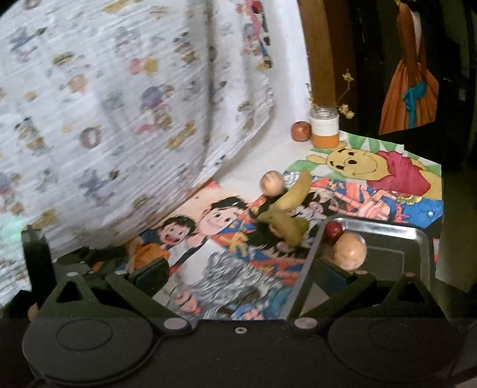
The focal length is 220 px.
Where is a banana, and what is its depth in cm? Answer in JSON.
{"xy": [285, 225], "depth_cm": 36.2}
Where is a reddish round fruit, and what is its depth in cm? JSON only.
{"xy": [333, 229], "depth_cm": 34.1}
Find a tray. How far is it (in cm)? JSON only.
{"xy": [398, 249], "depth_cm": 29.1}
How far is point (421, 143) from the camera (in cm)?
92.6
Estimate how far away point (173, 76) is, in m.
0.34
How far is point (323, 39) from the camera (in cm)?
45.8
